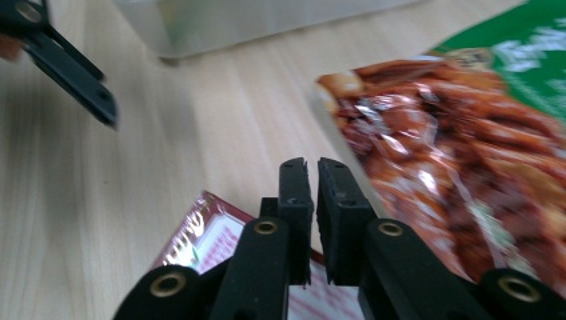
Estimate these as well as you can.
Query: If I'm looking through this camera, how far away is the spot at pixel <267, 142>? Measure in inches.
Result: approx. 6.5 in
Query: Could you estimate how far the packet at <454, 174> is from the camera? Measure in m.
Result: approx. 0.138 m
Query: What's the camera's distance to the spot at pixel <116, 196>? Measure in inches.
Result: approx. 6.1 in
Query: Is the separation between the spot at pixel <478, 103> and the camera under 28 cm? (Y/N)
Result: Y
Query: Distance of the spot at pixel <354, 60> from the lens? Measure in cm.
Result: approx. 19.1 cm
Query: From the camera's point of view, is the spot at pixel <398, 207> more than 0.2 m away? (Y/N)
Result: N
